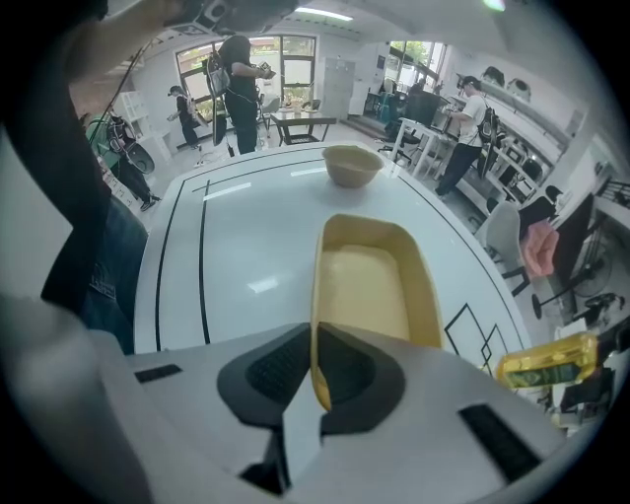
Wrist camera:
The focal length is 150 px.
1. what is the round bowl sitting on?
the white table
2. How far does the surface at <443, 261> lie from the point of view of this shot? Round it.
It's 7 inches away.
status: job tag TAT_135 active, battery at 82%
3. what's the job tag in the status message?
the job tag is TAT_135.
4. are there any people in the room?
yes, there are a few
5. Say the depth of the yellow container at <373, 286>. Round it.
It's about 6 inches away.
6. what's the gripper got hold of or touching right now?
it's gripping the edge of a yellow rectangular tray.
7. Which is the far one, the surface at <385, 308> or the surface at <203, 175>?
Farther: the surface at <203, 175>
